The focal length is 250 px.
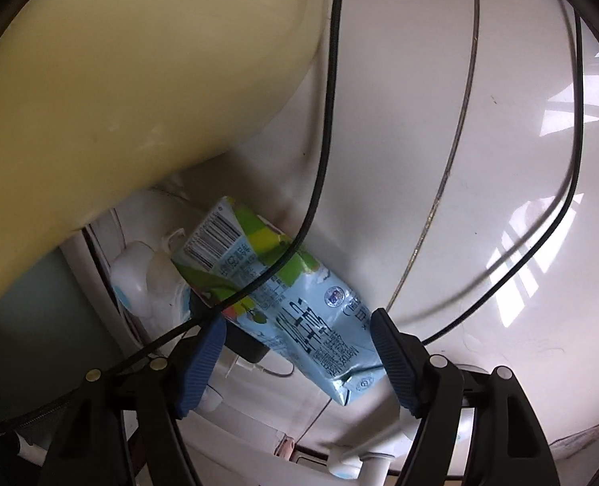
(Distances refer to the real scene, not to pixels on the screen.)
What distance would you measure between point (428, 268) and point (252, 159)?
0.131 meters

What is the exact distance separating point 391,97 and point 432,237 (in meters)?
0.082

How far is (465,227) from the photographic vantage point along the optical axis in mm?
120

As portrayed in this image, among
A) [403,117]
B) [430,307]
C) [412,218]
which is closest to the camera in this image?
[403,117]

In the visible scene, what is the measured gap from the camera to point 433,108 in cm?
10.0

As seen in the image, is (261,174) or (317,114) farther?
(261,174)

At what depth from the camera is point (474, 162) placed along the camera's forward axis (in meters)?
0.103

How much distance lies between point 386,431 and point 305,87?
0.344 m

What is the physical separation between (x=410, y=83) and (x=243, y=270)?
13.1 cm

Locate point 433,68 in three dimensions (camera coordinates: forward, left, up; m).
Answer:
(0.089, -0.069, 0.091)

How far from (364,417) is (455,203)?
0.258 meters

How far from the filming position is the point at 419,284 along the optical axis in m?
0.146

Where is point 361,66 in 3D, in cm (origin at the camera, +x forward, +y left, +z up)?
(10.2, -3.3, 9.4)

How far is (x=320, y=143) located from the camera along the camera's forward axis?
0.132 meters

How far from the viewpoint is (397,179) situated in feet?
0.403

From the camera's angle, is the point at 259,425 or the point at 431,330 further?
the point at 259,425

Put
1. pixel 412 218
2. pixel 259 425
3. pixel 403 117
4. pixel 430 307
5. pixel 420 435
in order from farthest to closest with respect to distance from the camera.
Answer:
pixel 259 425
pixel 430 307
pixel 412 218
pixel 403 117
pixel 420 435

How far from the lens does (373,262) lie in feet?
0.491

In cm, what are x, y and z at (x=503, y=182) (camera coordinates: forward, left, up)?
(10.0, -11.5, 3.6)

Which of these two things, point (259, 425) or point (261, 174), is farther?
point (259, 425)

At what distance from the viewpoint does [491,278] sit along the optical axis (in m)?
0.125

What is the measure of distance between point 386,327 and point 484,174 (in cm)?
9.9

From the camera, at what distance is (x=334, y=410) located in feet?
0.797
